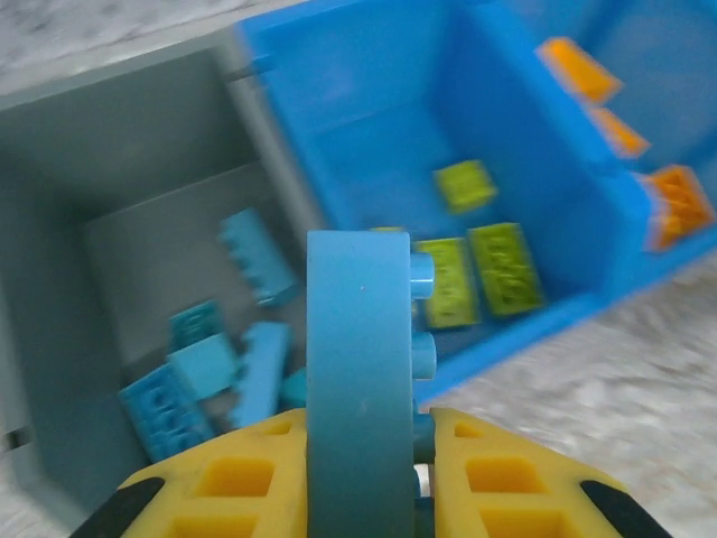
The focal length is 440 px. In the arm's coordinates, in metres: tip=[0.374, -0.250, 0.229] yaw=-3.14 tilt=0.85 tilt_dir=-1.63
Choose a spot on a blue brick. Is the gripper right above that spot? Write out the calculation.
Blue brick: pixel (356, 336)
Spot straight below the gripper: (370, 435)
Error right in the image ≈ -0.004 m
Error up in the image ≈ 0.015 m
Image right, in the arm's axes = (cos(yaw), sin(yaw)) = (cos(-3.14), sin(-3.14)) = (-1.000, -0.002)
Image up, in the arm's axes = (-sin(yaw), cos(yaw)) = (0.002, -1.000)
Move = error right × image right + error up × image up = -0.004 × (-1.000, -0.002) + 0.015 × (0.002, -1.000) = (0.004, -0.015) m
Target = tip + move = (0.374, -0.250) + (0.004, -0.015) = (0.378, -0.265) m
Length of the move = √(0.004² + (-0.015)²) = 0.016 m
Lined up (within 0.02 m)? 0.016 < 0.02, so yes
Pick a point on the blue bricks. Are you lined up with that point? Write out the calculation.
Blue bricks: pixel (168, 404)
Spot straight below the gripper: (370, 435)
Error right in the image ≈ -0.109 m
Error up in the image ≈ 0.024 m
Image right, in the arm's axes = (cos(yaw), sin(yaw)) = (cos(-3.14), sin(-3.14)) = (-1.000, -0.002)
Image up, in the arm's axes = (-sin(yaw), cos(yaw)) = (0.002, -1.000)
Move = error right × image right + error up × image up = -0.109 × (-1.000, -0.002) + 0.024 × (0.002, -1.000) = (0.109, -0.024) m
Target = tip + move = (0.374, -0.250) + (0.109, -0.024) = (0.483, -0.274) m
Length of the move = √(0.109² + (-0.024)²) = 0.112 m
Lined up (within 0.02 m)? 0.112 ≥ 0.02, so no
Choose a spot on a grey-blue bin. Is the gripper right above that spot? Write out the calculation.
Grey-blue bin: pixel (133, 146)
Spot straight below the gripper: (370, 435)
Error right in the image ≈ -0.142 m
Error up in the image ≈ 0.176 m
Image right, in the arm's axes = (cos(yaw), sin(yaw)) = (cos(-3.14), sin(-3.14)) = (-1.000, -0.002)
Image up, in the arm's axes = (-sin(yaw), cos(yaw)) = (0.002, -1.000)
Move = error right × image right + error up × image up = -0.142 × (-1.000, -0.002) + 0.176 × (0.002, -1.000) = (0.142, -0.176) m
Target = tip + move = (0.374, -0.250) + (0.142, -0.176) = (0.516, -0.426) m
Length of the move = √(0.142² + (-0.176)²) = 0.226 m
Lined up (within 0.02 m)? 0.226 ≥ 0.02, so no
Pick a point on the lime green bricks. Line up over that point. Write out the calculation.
Lime green bricks: pixel (503, 263)
Spot straight below the gripper: (370, 435)
Error right in the image ≈ 0.105 m
Error up in the image ≈ 0.121 m
Image right, in the arm's axes = (cos(yaw), sin(yaw)) = (cos(-3.14), sin(-3.14)) = (-1.000, -0.002)
Image up, in the arm's axes = (-sin(yaw), cos(yaw)) = (0.002, -1.000)
Move = error right × image right + error up × image up = 0.105 × (-1.000, -0.002) + 0.121 × (0.002, -1.000) = (-0.105, -0.121) m
Target = tip + move = (0.374, -0.250) + (-0.105, -0.121) = (0.269, -0.371) m
Length of the move = √((-0.105)² + (-0.121)²) = 0.160 m
Lined up already (within 0.02 m)? 0.160 ≥ 0.02, so no
